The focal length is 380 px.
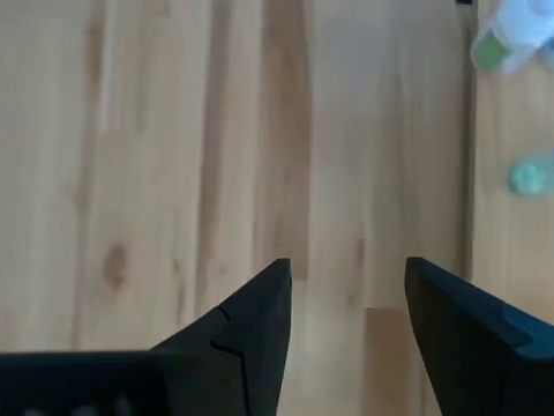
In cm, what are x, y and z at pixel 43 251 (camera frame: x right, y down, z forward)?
(-18.5, 3.5, 31.9)

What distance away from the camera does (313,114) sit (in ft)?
0.99

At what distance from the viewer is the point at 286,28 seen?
1.015ft

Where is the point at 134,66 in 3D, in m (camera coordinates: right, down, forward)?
(-0.117, -0.117, 0.323)

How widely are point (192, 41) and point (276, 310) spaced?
0.30 m

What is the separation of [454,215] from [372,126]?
95 mm

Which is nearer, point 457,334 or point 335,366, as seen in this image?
point 457,334

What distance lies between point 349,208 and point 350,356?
11.3 cm

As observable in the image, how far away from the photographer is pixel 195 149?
0.31 metres

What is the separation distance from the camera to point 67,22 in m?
0.33

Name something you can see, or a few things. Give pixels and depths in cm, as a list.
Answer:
- light board (543, 254): 22.7 cm

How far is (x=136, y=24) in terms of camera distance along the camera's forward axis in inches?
12.84

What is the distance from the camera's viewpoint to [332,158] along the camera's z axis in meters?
0.29

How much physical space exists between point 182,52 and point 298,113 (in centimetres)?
11.0

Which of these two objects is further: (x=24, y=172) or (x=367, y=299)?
(x=24, y=172)

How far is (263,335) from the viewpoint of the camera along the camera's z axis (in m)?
0.07

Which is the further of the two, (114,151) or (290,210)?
(114,151)

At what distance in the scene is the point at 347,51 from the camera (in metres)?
0.30
